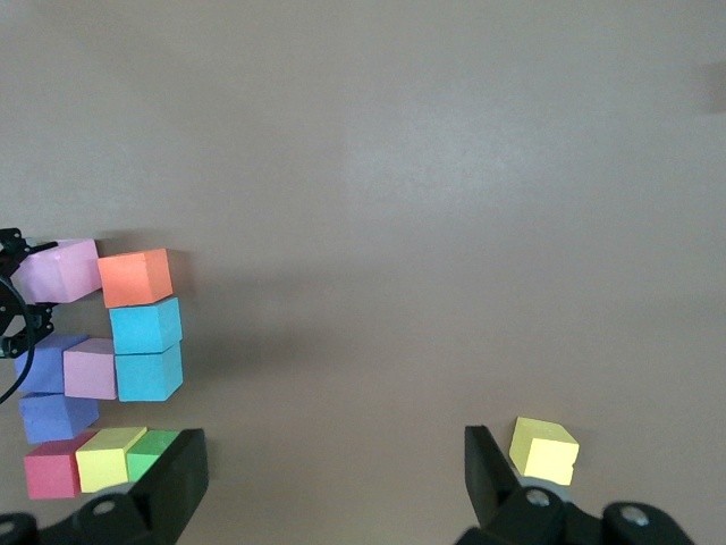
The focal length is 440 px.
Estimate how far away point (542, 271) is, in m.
0.585
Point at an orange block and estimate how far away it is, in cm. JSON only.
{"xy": [136, 277], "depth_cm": 53.0}
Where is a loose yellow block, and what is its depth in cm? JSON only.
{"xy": [545, 450], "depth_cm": 56.1}
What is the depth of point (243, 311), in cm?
59.7
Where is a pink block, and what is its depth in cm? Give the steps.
Position in the image: (89, 369)
Endpoints: (90, 338), (90, 397)
Apparent size = 397 - 338 = 59 px
Real size ≈ 7.9 cm
Distance = focal length × real size / apparent size = 440 × 7.9 / 59 = 58.9 cm
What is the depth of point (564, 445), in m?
0.559
